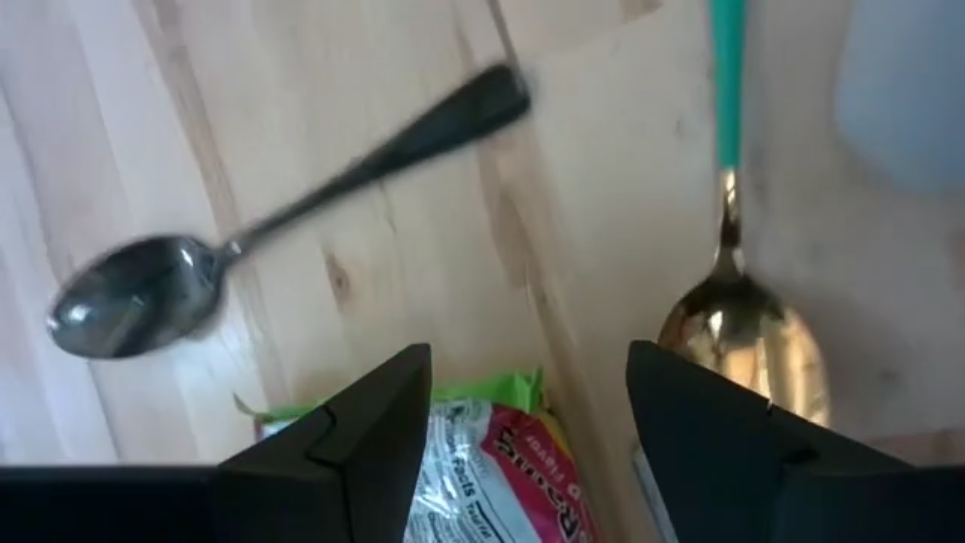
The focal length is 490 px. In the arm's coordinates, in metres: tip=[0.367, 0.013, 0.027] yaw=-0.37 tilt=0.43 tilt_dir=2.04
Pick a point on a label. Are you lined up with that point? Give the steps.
Label: pixel (483, 454)
Going straight down, the gripper lands at: (565, 328)
Error right in the picture ≈ -0.014 m
Error up in the picture ≈ -0.027 m
Picture right, in the arm's axes = (cos(yaw), sin(yaw)) = (cos(-0.37), sin(-0.37)) = (0.932, -0.362)
Picture up, in the arm's axes = (-sin(yaw), cos(yaw)) = (0.362, 0.932)
Move = error right * picture right + error up * picture up = -0.014 * (0.932, -0.362) + (-0.027) * (0.362, 0.932) = (-0.023, -0.020) m
New position = tip + move = (0.367, 0.013) + (-0.023, -0.020) = (0.344, -0.007) m
Length of the move = sqrt((-0.023)^2 + (-0.020)^2) = 0.030 m
Lined up (within 0.02 m)? 0.030 >= 0.02, so no
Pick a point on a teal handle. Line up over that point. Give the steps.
Teal handle: pixel (739, 323)
Going straight down, the gripper lands at: (565, 328)
Error right in the picture ≈ 0.046 m
Error up in the picture ≈ 0.006 m
Picture right, in the arm's axes = (cos(yaw), sin(yaw)) = (cos(-0.37), sin(-0.37)) = (0.932, -0.362)
Picture up, in the arm's axes = (-sin(yaw), cos(yaw)) = (0.362, 0.932)
Move = error right * picture right + error up * picture up = 0.046 * (0.932, -0.362) + 0.006 * (0.362, 0.932) = (0.045, -0.011) m
New position = tip + move = (0.367, 0.013) + (0.045, -0.011) = (0.412, 0.002) m
Length of the move = sqrt(0.045^2 + (-0.011)^2) = 0.046 m
Lined up before the move (within 0.02 m)? 0.046 >= 0.02, so no
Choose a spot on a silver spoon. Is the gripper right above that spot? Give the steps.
Silver spoon: pixel (137, 294)
Going straight down, the gripper lands at: (565, 328)
Error right in the picture ≈ -0.151 m
Error up in the picture ≈ 0.009 m
Picture right, in the arm's axes = (cos(yaw), sin(yaw)) = (cos(-0.37), sin(-0.37)) = (0.932, -0.362)
Picture up, in the arm's axes = (-sin(yaw), cos(yaw)) = (0.362, 0.932)
Move = error right * picture right + error up * picture up = -0.151 * (0.932, -0.362) + 0.009 * (0.362, 0.932) = (-0.137, 0.063) m
New position = tip + move = (0.367, 0.013) + (-0.137, 0.063) = (0.230, 0.076) m
Length of the move = sqrt((-0.137)^2 + 0.063^2) = 0.151 m
Lined up (within 0.02 m)? 0.151 >= 0.02, so no
